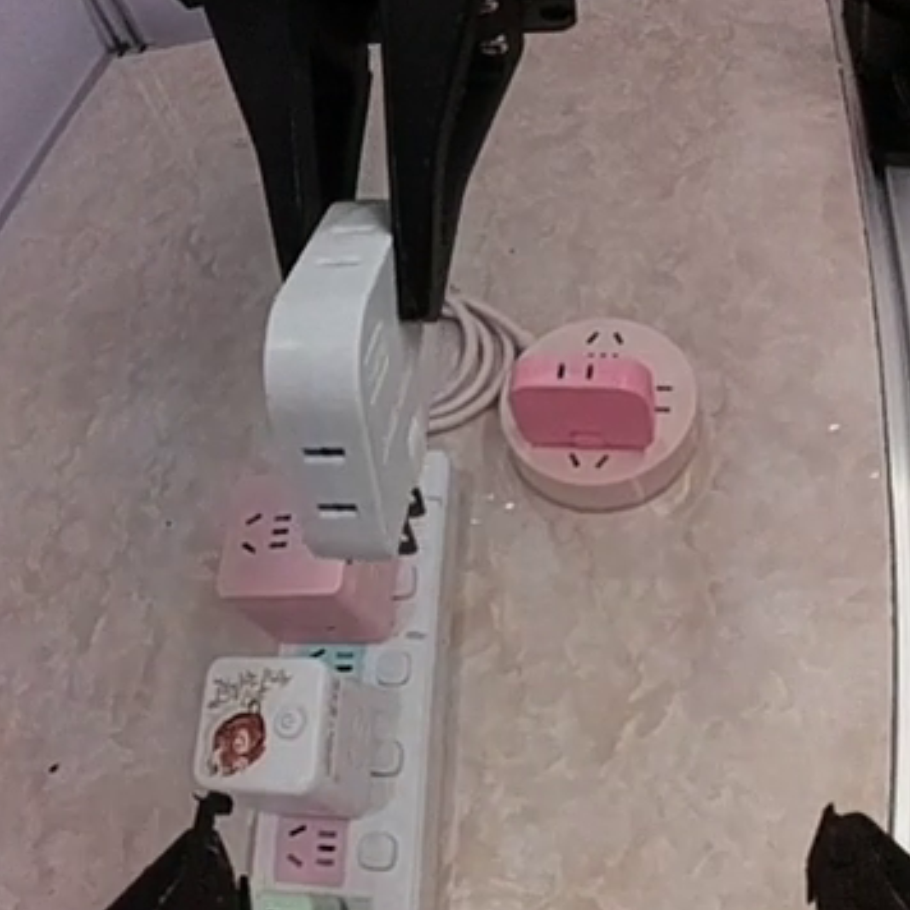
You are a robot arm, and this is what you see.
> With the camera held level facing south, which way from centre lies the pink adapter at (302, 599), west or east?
east
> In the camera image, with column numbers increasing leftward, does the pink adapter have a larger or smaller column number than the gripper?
larger
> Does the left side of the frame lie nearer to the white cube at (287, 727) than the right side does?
yes
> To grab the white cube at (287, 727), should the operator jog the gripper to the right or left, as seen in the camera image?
left
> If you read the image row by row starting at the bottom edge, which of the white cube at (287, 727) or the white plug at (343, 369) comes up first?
the white cube
